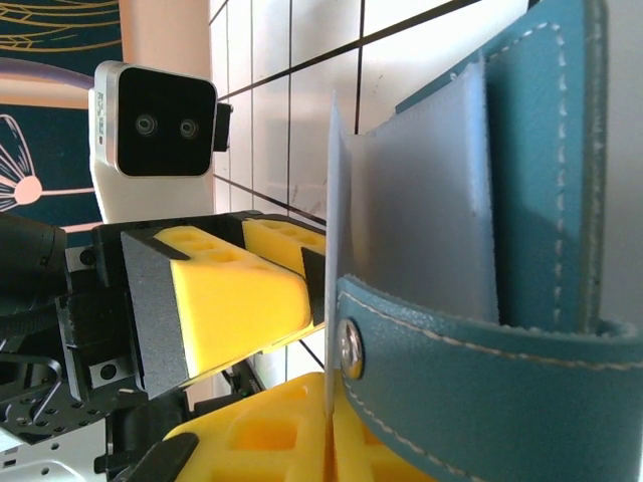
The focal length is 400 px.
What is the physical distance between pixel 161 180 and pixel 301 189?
12.6 cm

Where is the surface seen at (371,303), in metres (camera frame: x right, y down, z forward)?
(0.008, 0.009, 0.061)

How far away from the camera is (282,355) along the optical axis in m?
0.354

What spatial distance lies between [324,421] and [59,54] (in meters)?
0.649

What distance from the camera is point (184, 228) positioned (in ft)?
0.495

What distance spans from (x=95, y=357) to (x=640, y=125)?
182 mm

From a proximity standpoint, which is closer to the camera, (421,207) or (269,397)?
(269,397)

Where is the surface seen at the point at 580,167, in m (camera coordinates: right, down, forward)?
(0.041, -0.012, 0.062)

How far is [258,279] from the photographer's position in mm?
111

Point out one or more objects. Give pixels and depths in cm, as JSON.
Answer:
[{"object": "card holder", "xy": [548, 152], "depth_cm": 6.7}]

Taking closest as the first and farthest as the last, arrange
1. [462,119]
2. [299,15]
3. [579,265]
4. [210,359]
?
[579,265] < [462,119] < [210,359] < [299,15]

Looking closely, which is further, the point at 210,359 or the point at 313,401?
the point at 210,359

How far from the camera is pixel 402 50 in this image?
171 millimetres

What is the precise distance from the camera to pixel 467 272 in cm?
8.6

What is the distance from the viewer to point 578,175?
0.063m

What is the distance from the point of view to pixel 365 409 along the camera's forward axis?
0.207 ft

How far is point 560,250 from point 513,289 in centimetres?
1.3

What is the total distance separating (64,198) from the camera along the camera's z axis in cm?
56.9
